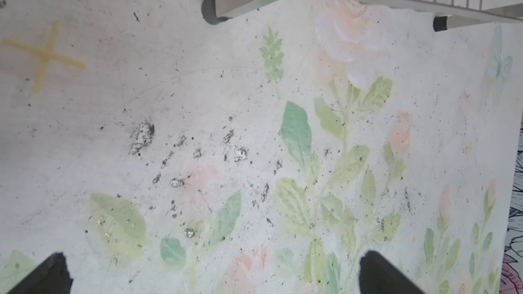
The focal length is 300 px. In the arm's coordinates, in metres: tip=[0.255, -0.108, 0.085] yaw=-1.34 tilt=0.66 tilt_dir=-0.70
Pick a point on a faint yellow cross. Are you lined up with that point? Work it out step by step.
Faint yellow cross: at (46, 53)
Spot straight below the gripper: (140, 188)
Error right in the image: about -0.043 m
Error up in the image: about 0.068 m
Image right, in the arm's axes = (cos(yaw), sin(yaw)) = (cos(-1.34), sin(-1.34)) = (0.229, -0.973)
Image up, in the arm's axes = (-sin(yaw), cos(yaw)) = (0.973, 0.229)
Move = error right * image right + error up * image up = -0.043 * (0.229, -0.973) + 0.068 * (0.973, 0.229) = (0.056, 0.057) m
New position = tip + move = (0.255, -0.108) + (0.056, 0.057) = (0.311, -0.051) m
Length of the move = sqrt(0.056^2 + 0.057^2) = 0.080 m
Lined up (within 0.02 m)? 0.080 >= 0.02, so no
